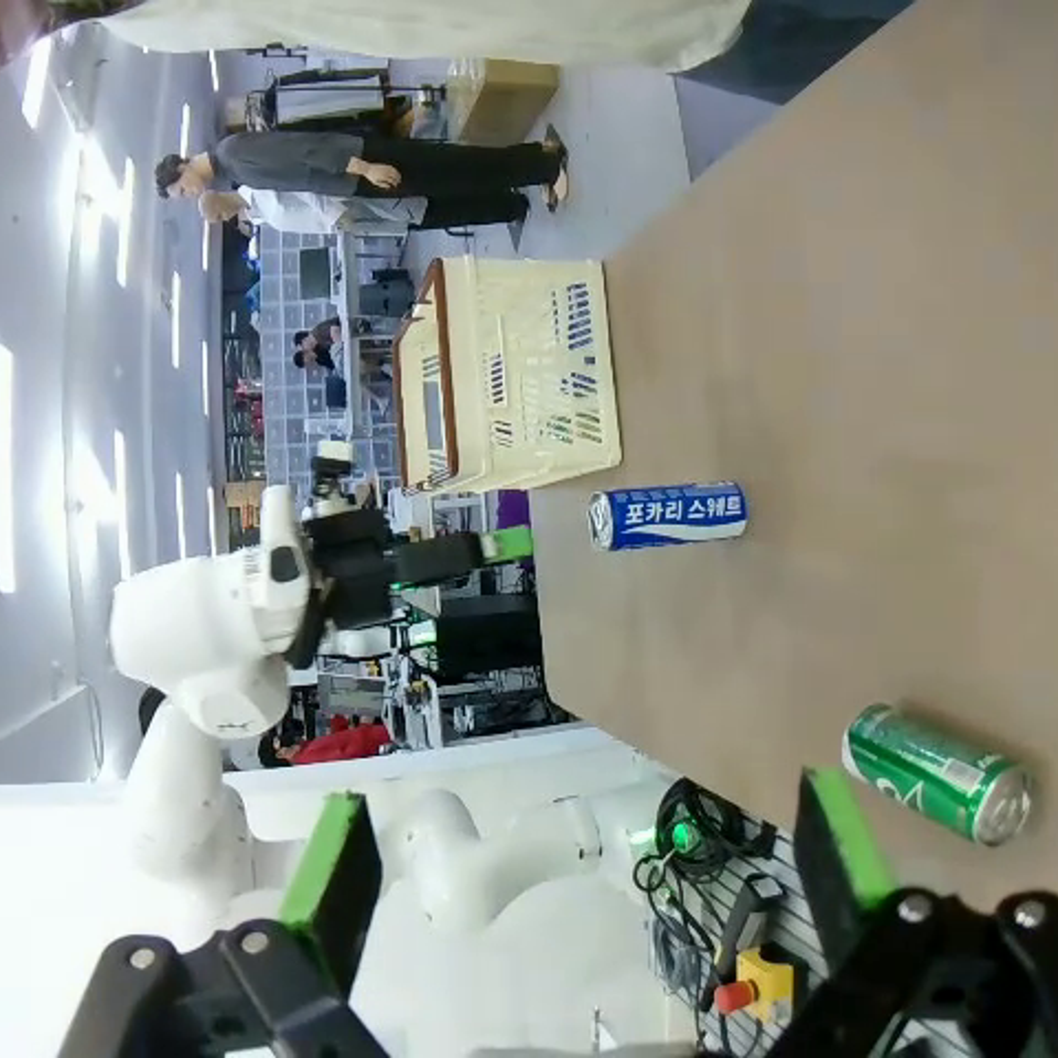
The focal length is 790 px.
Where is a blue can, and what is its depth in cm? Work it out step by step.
Position in the image: (668, 516)
Endpoints: (589, 522), (748, 509)
Span in the image = √((748 − 589)² + (522 − 509)²) = 160 px
Actual span ≈ 14.0 cm
Distance = focal length × actual span ÷ span in the image = 790 × 14.0 ÷ 160 = 69.1 cm
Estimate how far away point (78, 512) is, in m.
3.90
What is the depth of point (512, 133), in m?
3.68
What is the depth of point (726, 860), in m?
0.94
